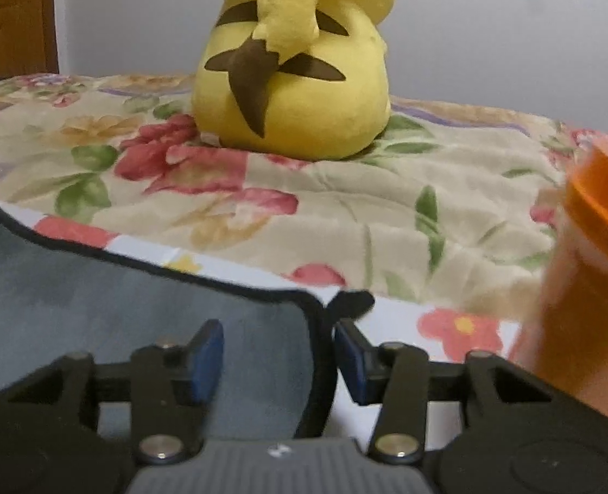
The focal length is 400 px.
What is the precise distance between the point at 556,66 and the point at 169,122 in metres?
1.353

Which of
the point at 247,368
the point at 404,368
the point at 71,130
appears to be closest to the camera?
the point at 404,368

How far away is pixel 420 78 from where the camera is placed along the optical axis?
1302 millimetres

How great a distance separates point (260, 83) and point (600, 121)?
1.480m

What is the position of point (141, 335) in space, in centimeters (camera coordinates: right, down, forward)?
(-8.0, 4.4, 18.4)

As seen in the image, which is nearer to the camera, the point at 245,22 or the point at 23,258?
the point at 23,258

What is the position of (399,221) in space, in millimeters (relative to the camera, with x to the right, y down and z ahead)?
(86, -23, 354)

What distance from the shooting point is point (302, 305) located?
0.662ft

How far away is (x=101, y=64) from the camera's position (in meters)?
1.486

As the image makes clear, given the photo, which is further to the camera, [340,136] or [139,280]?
[340,136]

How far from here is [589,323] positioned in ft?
0.315

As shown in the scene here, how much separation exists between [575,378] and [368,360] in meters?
0.074

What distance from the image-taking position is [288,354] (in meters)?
0.180

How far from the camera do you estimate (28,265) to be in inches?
8.42

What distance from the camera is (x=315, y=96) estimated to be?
15.63 inches

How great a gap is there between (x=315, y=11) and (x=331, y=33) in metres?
0.031

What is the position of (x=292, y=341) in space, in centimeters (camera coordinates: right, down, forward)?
(-0.5, 4.4, 18.6)

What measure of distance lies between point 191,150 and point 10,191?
0.213m

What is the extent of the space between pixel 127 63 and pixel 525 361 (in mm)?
1777

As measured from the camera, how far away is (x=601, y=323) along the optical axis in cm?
9.2

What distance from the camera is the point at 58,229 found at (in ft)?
0.867

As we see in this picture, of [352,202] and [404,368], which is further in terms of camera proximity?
[352,202]

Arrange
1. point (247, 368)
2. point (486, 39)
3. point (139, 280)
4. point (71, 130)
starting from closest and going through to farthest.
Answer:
point (247, 368), point (139, 280), point (71, 130), point (486, 39)
